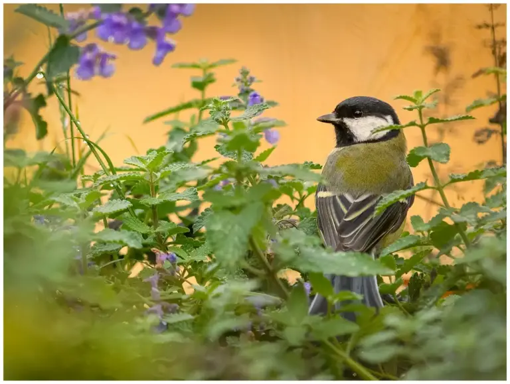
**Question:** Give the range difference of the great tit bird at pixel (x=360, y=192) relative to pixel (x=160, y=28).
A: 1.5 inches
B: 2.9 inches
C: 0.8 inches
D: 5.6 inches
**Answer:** D

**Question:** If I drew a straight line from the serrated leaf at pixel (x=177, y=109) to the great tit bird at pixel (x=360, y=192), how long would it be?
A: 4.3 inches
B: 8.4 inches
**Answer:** A

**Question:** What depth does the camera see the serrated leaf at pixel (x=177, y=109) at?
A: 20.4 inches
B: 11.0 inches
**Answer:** A

